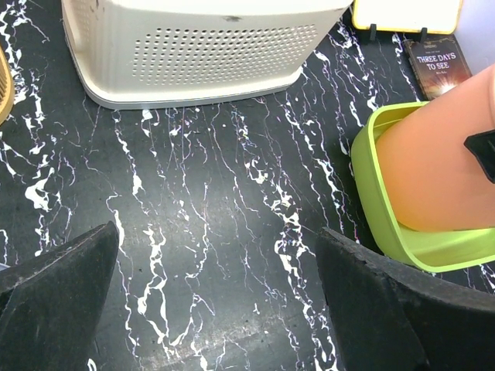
By how much should the gripper move forward to bring its tips level with the bucket at (x=454, y=171)?
Something like 21.9 cm.

Work out how far left or right the bucket at (x=454, y=171) is from the claw.
Close to 31.1 cm to the right.

